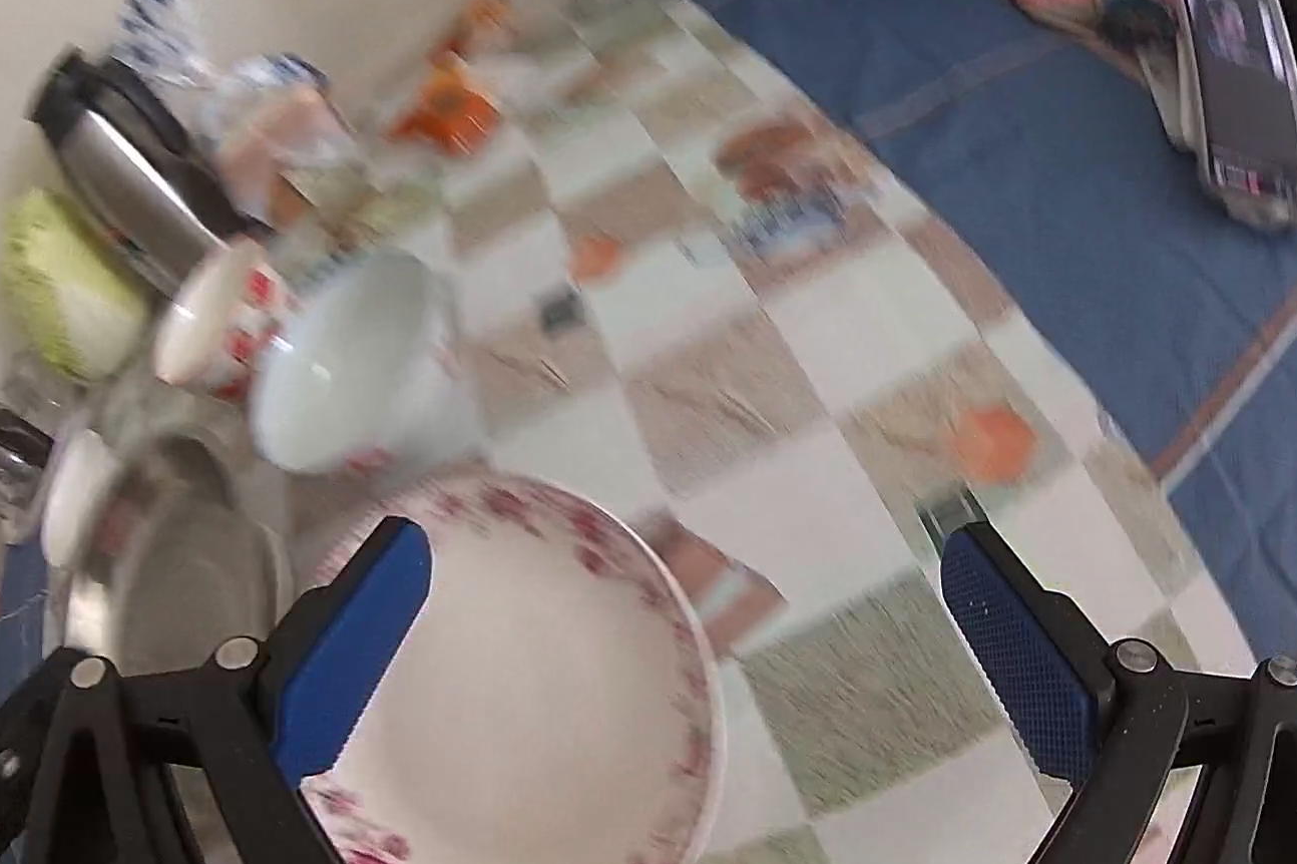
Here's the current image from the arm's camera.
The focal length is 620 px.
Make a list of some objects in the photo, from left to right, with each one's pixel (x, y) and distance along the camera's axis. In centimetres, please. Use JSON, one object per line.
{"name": "white bowl", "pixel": [209, 339], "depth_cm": 33.9}
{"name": "white bowl", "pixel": [359, 378], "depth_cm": 27.1}
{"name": "orange plastic packet", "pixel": [449, 114], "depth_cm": 37.6}

